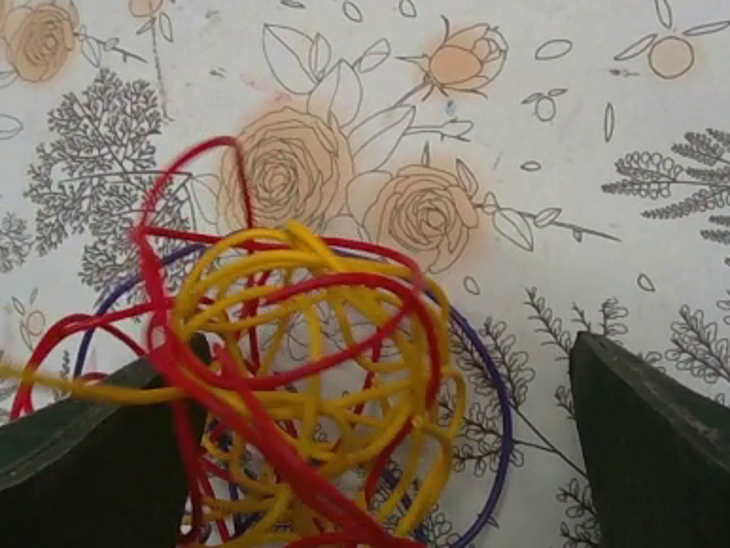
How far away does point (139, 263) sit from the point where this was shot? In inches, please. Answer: 8.2 inches
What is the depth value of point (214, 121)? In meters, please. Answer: 0.204 meters
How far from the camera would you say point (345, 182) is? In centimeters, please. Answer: 18.4 centimeters
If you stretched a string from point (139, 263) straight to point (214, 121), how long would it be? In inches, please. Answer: 1.7 inches
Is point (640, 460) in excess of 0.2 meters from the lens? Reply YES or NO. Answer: NO
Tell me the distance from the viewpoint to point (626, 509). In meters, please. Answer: 0.114 meters
